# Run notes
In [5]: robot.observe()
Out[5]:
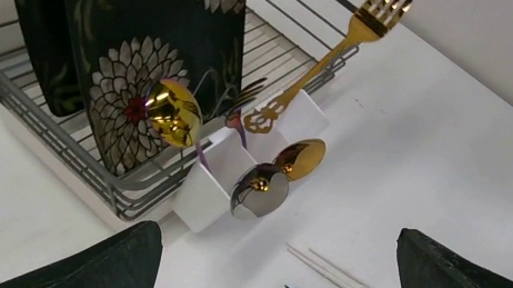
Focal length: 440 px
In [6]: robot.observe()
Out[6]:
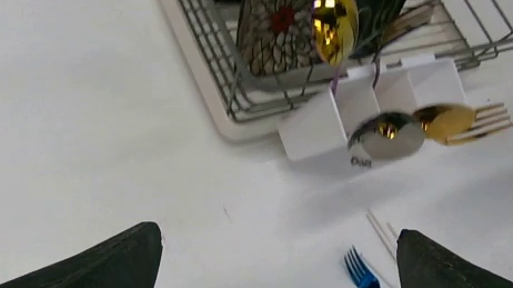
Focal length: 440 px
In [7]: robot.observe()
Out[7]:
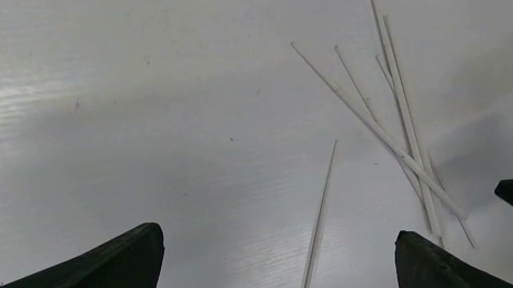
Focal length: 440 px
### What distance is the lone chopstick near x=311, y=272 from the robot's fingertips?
21.8 cm.

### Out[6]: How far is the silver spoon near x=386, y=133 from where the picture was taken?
27.6 cm.

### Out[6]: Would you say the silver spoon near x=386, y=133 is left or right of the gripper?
Right.

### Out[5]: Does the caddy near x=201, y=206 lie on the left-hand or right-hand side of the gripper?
Left.

